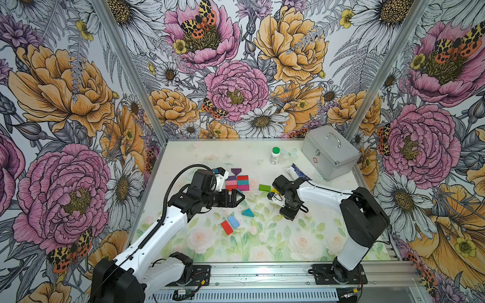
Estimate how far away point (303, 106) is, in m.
1.090
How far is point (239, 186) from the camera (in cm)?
100.6
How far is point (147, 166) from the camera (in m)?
1.084
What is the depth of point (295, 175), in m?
1.029
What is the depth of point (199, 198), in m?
0.607
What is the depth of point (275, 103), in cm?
107.7
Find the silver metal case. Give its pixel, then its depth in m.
(321, 146), 0.992 m
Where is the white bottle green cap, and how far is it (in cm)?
(274, 158), 107.7 cm
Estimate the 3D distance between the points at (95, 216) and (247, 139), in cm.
87.4
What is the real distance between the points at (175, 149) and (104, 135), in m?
0.464
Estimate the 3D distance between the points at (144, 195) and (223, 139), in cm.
56.8
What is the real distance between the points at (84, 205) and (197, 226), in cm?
43.0
